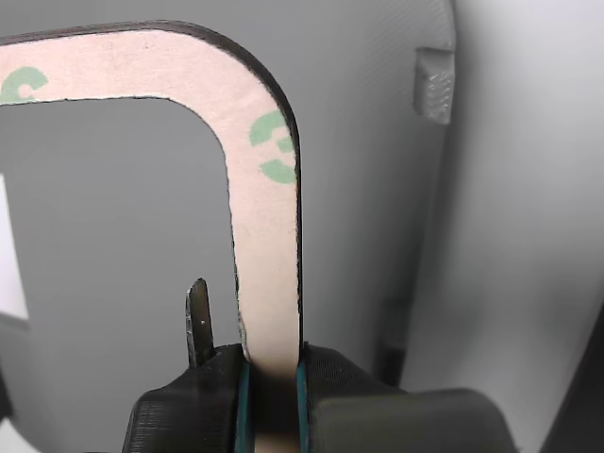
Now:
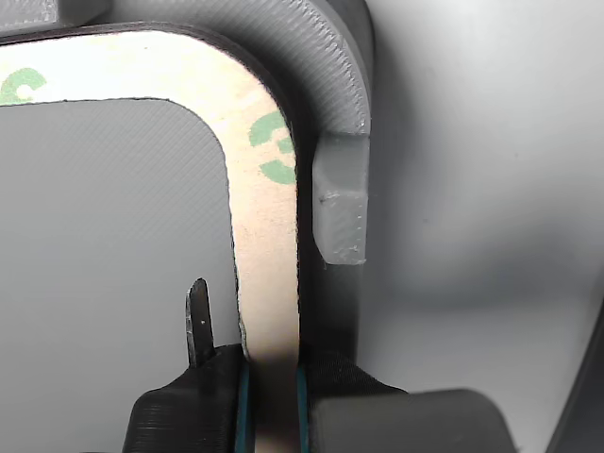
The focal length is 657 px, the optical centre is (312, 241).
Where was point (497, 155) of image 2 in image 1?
[542, 108]
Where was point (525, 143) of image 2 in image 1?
[563, 101]
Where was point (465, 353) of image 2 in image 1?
[505, 281]
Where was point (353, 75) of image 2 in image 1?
[446, 10]
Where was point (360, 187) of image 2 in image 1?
[450, 70]
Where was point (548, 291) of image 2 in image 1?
[576, 231]
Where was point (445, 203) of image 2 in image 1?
[499, 143]
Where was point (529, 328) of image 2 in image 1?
[559, 264]
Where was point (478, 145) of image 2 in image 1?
[527, 98]
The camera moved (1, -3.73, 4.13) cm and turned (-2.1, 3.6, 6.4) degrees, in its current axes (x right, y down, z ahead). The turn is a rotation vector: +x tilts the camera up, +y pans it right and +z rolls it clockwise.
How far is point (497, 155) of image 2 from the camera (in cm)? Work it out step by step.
Same point in image 1: (542, 108)
Lens distortion: too large to triangulate
Depth ≈ 16.4 cm
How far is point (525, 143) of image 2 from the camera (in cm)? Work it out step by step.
Same point in image 1: (563, 101)
Lens distortion: too large to triangulate
Depth ≈ 16.1 cm
